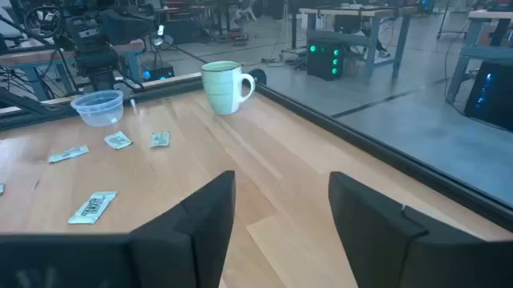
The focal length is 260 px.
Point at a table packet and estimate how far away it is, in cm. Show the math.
Position in the image: (88, 214)
Opposite edges: (79, 223), (108, 191)
Apparent span = sqrt((108 - 79)^2 + (223 - 191)^2) = 43 px
Real span ≈ 5.8 cm
Distance = focal length * real span / apparent span = 260 * 5.8 / 43 = 35.1 cm
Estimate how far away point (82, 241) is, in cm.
3.6
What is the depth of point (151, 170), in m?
0.423
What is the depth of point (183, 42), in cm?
419.0
